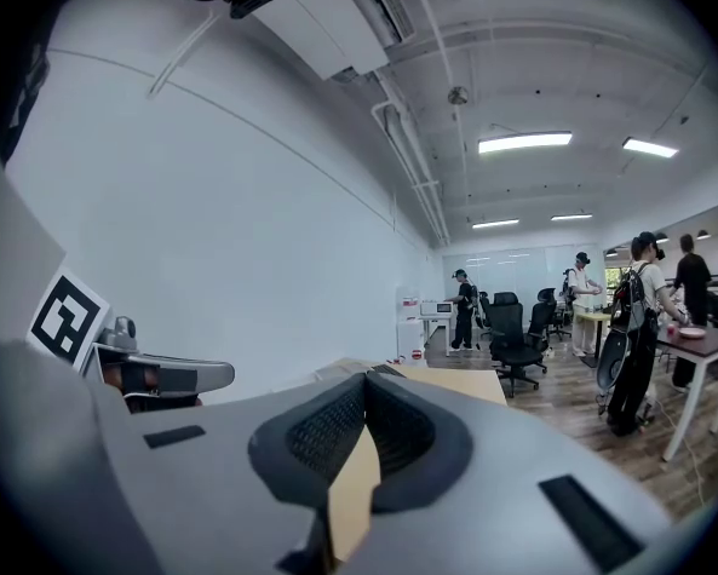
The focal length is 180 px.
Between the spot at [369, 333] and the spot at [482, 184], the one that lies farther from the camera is the spot at [482, 184].
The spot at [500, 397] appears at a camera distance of 57 centimetres.
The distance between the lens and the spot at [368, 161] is 192 centimetres.
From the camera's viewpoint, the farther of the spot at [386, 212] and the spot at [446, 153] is the spot at [446, 153].
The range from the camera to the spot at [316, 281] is 115 centimetres.
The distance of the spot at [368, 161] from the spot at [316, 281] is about 168 centimetres.
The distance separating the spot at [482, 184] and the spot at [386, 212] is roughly 310 centimetres.
